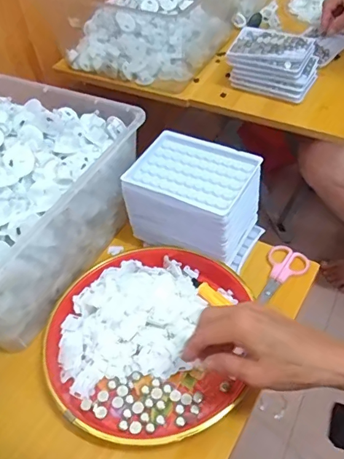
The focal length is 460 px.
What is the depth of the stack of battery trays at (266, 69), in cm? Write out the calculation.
Endpoints: (226, 52), (317, 75)
True size ≈ 16.1 cm
Size in the image = √((317 − 226)² + (75 − 52)²) = 94 px
Distance = focal length × true size ÷ size in the image = 460 × 16.1 ÷ 94 = 78.8 cm
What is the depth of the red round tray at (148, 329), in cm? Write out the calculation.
Endpoints: (47, 384), (242, 384)
True size ≈ 20.4 cm
Size in the image = 242 − 47 = 195 px
Distance = focal length × true size ÷ size in the image = 460 × 20.4 ÷ 195 = 48.1 cm
